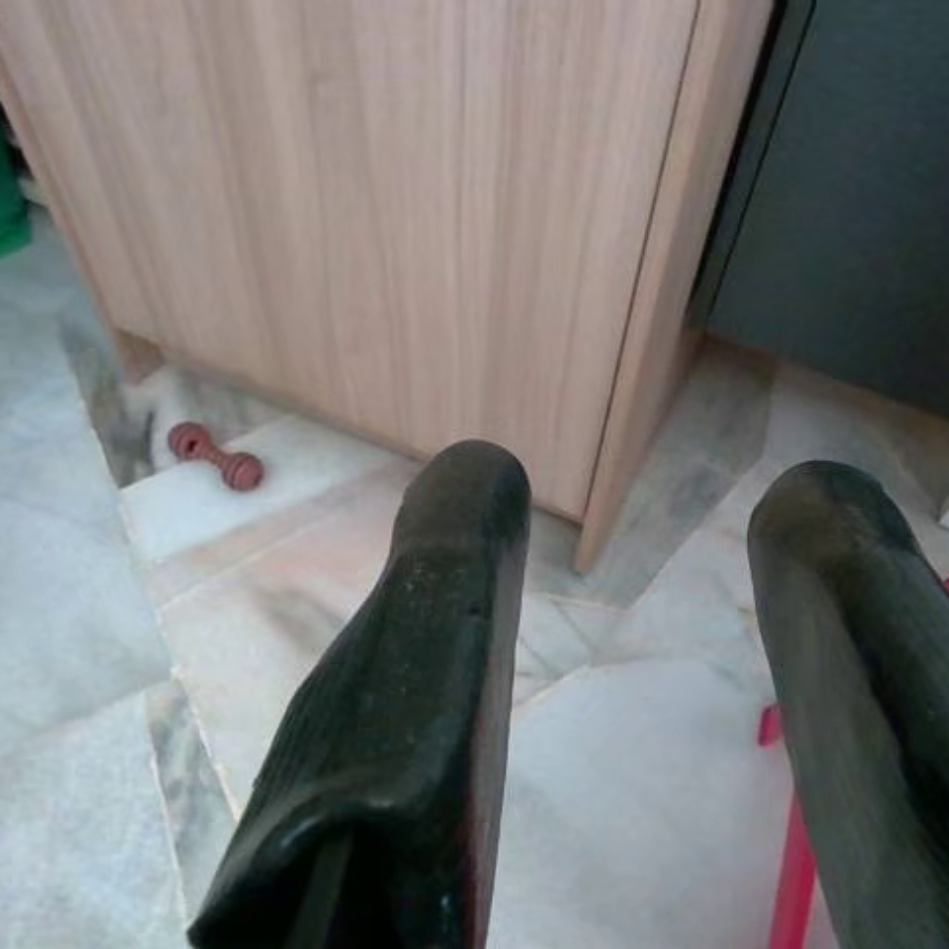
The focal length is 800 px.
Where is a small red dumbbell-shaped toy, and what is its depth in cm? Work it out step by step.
Pixel: (190, 439)
Opposite edges: (170, 430), (259, 482)
Apparent size = sqrt((259 - 170)^2 + (482 - 430)^2) = 103 px
True size ≈ 10.8 cm
Depth = focal length * true size / apparent size = 800 * 10.8 / 103 = 83.9 cm
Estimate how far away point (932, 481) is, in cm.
94.1
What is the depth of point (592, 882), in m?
0.621
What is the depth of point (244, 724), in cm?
66.1
